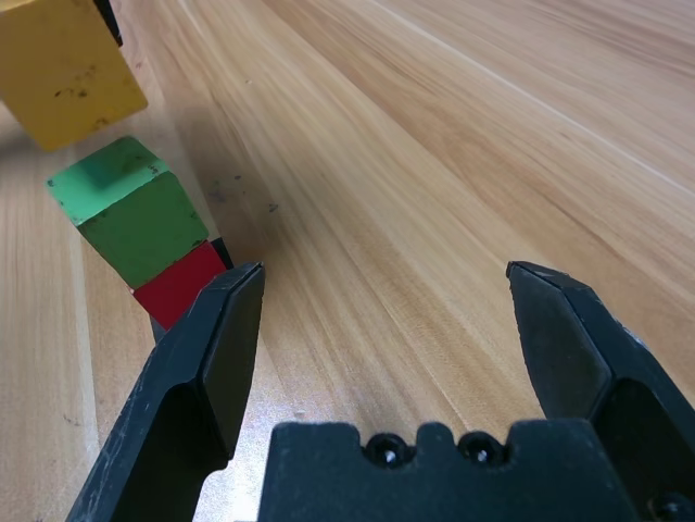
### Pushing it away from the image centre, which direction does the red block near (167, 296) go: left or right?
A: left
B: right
A

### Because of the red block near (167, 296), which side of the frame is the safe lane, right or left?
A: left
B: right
B

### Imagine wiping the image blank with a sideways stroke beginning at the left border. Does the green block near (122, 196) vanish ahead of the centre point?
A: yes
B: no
A

